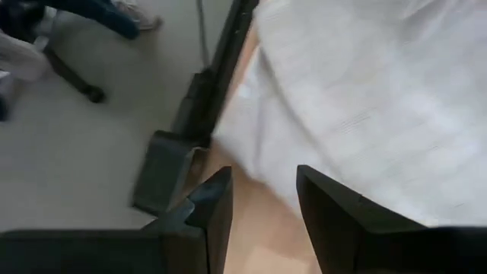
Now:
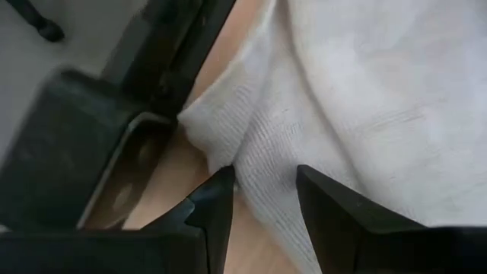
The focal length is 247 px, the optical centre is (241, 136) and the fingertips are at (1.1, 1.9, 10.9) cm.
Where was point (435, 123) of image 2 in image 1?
[378, 121]
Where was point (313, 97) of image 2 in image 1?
[296, 118]
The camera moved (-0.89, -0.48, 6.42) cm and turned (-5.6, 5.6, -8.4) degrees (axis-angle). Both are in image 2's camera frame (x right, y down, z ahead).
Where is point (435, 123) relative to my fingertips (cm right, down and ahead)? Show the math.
In image 1: (378, 121)
Lens distortion: small
Corrected for the turn = (378, 121) rotated by (5.6, -5.6, 8.4) degrees = (351, 116)
Shift in x = 351 - 435 = -84 px
Pixels from centre = 351 - 241 = 110 px
Depth = (focal length * move right - pixels from centre * move ahead) / shift = (247 * (-0.89) - 110 * 6.42) / (-84) = (-219.83 - 706.2) / (-84) = -926.03 / (-84) = 11.0 cm
Right of the camera ~ 8.8 cm
Down from the camera ~ -0.6 cm
Offset = (right, down, depth) - fingertips = (8.8, -0.6, 11.0) - (1.1, 1.9, 10.9) = (7.7, -2.5, 0.1) cm
If I closed now, would that point be between the fingertips? no
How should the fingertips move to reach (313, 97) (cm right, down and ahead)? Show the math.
In image 1: (296, 118)
Lens distortion: small
Corrected for the turn = (296, 118) rotated by (5.6, -5.6, 8.4) degrees = (275, 101)
Shift in x = 275 - 313 = -38 px
Pixels from centre = 275 - 241 = 34 px
Depth = (focal length * move right - pixels from centre * move ahead) / shift = (247 * (-0.89) - 34 * 6.42) / (-38) = (-219.83 - 218.28) / (-38) = -438.11 / (-38) = 11.5 cm
Right of the camera = (x - centre x) * depth / focal length = (313 - 241) * 11.5 / 247 = 3.4 cm
Down from the camera = (y - centre y) * depth / focal length = (97 - 136) * 11.5 / 247 = -1.8 cm
Offset = (right, down, depth) - fingertips = (3.4, -1.8, 11.5) - (1.1, 1.9, 10.9) = (2.3, -3.7, 0.6) cm
If I closed now, would that point be between the fingertips? no
